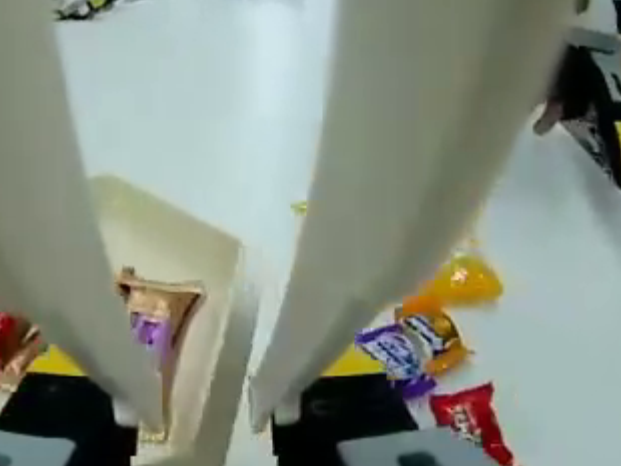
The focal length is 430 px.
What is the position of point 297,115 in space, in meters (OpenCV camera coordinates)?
(-0.011, -0.111, 0.390)

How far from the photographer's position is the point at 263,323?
0.208 m

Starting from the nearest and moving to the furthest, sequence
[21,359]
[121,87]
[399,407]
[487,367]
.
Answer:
[399,407] → [21,359] → [487,367] → [121,87]

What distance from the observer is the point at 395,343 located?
19.1 centimetres

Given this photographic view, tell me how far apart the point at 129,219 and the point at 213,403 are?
126 mm

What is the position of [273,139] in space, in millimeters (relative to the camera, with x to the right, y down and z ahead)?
(-31, -80, 353)

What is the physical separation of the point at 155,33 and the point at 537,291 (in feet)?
2.328

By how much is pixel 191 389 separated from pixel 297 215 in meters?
0.142

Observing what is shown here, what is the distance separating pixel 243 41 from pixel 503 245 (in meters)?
0.514

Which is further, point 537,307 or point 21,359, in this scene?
point 537,307

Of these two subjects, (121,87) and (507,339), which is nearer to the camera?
(507,339)

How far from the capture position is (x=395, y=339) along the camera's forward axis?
0.633ft

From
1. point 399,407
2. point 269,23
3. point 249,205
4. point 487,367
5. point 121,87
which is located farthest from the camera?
point 269,23

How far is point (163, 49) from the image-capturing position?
0.574 metres

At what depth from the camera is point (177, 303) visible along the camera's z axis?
0.187 meters

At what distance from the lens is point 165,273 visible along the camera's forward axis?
22.1 cm

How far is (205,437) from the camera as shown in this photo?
0.157 metres

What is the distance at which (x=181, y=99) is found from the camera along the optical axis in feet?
1.370

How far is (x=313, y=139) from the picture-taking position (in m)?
0.356

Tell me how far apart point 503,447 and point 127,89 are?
1.616 ft

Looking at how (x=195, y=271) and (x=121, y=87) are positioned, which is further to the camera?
(x=121, y=87)

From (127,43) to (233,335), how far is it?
2.018ft

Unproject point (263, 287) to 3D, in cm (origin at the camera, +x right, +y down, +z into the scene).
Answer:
(-2.4, 2.9, 22.6)
